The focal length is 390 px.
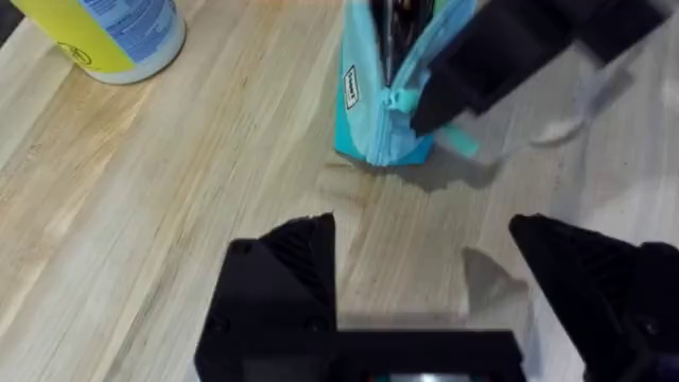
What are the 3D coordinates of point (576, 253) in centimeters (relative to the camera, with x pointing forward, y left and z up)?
(13.2, -8.2, -2.0)

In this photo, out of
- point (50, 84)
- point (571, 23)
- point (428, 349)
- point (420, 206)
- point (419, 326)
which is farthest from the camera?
point (50, 84)

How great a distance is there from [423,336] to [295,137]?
9.59 inches

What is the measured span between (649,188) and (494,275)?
5.69 inches

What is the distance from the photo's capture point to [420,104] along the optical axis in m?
0.21

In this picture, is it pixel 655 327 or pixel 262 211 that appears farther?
pixel 262 211

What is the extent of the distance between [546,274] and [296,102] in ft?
0.86

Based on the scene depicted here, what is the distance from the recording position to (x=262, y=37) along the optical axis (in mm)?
377

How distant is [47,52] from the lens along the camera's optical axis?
0.39m

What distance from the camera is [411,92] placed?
0.24m

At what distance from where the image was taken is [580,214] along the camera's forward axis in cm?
30.0

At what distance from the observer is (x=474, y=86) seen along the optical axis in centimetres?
17.7

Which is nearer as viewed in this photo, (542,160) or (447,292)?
(447,292)

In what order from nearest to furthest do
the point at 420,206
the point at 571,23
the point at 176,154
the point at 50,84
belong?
1. the point at 571,23
2. the point at 420,206
3. the point at 176,154
4. the point at 50,84

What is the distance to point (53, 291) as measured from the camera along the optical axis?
0.31 metres

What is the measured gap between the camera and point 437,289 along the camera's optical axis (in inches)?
11.36

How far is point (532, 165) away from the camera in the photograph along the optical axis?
0.32 meters

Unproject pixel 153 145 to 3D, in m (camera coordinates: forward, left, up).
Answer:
(0.345, 0.163, 0.044)

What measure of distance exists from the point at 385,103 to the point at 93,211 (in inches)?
10.25

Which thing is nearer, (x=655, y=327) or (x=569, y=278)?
(x=655, y=327)

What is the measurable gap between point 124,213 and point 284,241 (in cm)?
21.2

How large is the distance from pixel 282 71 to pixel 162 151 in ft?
0.43

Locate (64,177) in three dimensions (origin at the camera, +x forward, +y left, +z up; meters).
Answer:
(0.340, 0.240, 0.015)
